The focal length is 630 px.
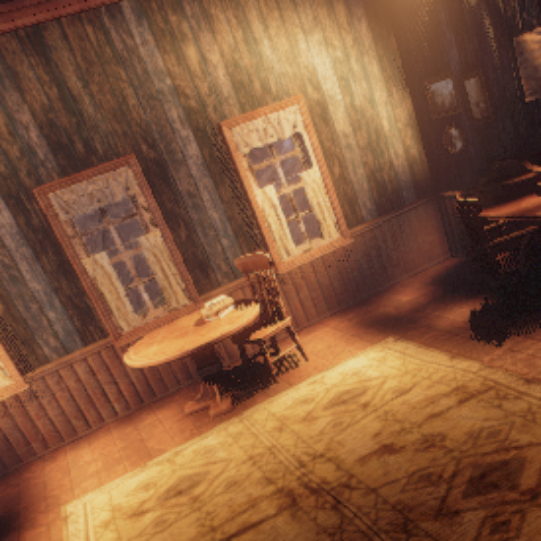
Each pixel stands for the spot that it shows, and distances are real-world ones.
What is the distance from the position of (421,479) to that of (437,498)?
0.87 feet

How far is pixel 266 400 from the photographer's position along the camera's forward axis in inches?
238

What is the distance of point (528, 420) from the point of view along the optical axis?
153 inches

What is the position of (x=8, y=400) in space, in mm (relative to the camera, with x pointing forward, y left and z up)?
(6856, 2674, -1415)

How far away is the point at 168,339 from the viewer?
6.39 meters

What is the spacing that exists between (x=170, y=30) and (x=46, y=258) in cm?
263

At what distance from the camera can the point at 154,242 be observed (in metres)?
7.25

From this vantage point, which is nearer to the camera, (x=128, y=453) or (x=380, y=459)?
(x=380, y=459)

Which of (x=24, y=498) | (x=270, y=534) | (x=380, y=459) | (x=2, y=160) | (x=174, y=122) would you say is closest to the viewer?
(x=270, y=534)

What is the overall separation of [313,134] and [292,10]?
4.13 ft

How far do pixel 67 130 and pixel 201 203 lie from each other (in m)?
1.43

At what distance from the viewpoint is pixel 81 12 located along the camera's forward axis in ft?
23.0

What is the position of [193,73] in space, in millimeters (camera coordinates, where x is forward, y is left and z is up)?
(7376, 723, 1930)

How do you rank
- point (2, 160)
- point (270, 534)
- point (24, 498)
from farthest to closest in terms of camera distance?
point (2, 160) → point (24, 498) → point (270, 534)

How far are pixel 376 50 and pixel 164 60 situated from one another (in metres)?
2.48

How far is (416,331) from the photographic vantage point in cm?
639

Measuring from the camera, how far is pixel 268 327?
6562 mm

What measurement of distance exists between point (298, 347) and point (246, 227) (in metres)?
1.69

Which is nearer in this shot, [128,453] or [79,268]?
[128,453]

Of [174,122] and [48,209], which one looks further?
[174,122]

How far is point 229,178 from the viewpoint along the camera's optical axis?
7.55m

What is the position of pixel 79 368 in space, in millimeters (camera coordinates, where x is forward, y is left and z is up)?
(7067, 2011, -1124)

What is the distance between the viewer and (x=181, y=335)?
634 cm
